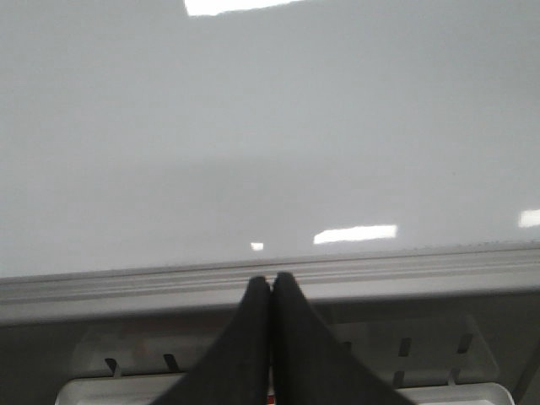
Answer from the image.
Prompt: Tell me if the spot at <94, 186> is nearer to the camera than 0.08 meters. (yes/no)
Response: No.

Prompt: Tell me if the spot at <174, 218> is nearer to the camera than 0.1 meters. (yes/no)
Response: No.

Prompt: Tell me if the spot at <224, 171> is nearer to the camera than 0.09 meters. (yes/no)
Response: No.

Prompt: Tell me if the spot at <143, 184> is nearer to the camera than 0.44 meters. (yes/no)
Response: Yes.

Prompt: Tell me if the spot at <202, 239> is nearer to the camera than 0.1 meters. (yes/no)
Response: No.

